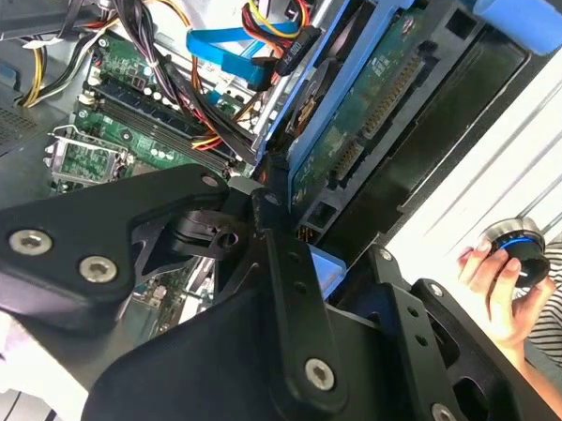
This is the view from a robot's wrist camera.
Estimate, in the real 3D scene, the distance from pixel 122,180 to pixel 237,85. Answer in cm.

approximately 27.9 cm

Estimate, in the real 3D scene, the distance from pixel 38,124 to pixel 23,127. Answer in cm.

approximately 1.6 cm

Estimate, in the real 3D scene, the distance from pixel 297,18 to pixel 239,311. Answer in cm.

approximately 22.3 cm

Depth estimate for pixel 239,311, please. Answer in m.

approximately 0.075 m

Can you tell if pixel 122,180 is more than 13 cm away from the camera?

no

